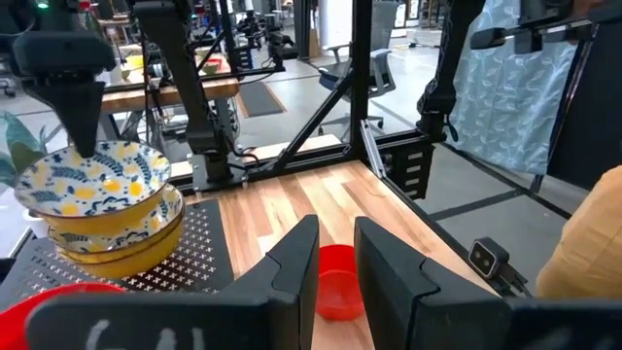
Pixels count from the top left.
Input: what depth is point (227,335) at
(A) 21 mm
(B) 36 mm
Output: B
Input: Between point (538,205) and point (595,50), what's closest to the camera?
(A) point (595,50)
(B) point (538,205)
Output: A
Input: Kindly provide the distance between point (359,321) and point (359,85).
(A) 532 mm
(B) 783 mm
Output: A
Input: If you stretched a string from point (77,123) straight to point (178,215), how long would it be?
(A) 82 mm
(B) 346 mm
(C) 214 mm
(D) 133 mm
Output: D
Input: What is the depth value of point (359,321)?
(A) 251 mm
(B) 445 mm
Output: B
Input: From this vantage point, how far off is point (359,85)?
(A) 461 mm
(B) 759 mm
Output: B
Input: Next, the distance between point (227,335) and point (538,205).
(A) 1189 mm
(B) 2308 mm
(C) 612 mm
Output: B
